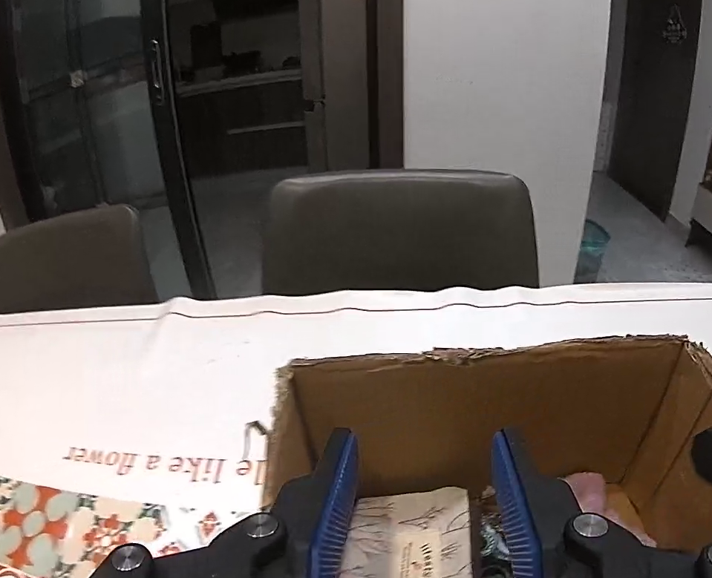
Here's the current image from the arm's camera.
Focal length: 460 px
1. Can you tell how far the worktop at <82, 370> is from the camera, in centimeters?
47.3 centimetres
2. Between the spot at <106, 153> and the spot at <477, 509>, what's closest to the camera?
the spot at <477, 509>
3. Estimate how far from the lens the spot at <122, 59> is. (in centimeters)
123.5 centimetres
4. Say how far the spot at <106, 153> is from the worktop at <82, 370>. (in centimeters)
125.5 centimetres
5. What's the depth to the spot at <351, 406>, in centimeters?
23.5 centimetres
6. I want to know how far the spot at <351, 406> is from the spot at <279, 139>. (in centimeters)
314.6 centimetres
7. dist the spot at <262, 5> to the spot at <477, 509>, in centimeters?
353.9 centimetres
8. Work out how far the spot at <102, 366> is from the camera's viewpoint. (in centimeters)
47.8 centimetres
